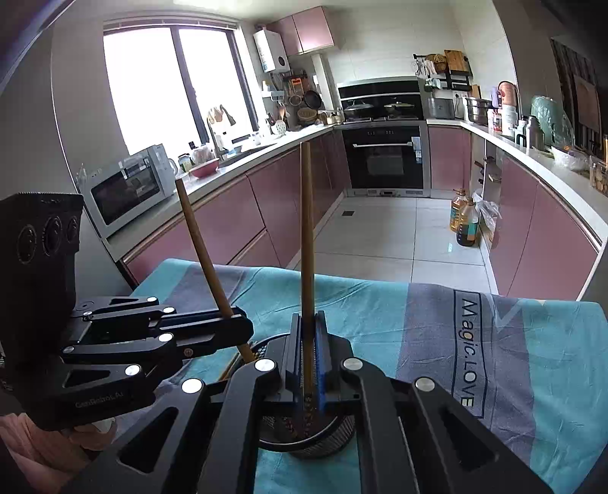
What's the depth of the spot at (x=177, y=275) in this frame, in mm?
459 millimetres.
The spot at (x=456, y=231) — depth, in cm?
150.6 centimetres.
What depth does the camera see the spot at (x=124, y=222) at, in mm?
715 millimetres.
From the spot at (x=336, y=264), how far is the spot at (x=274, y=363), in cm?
151.5 centimetres.
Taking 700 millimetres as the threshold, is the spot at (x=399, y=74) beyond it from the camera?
Yes.
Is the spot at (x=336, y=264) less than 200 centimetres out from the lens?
Yes.
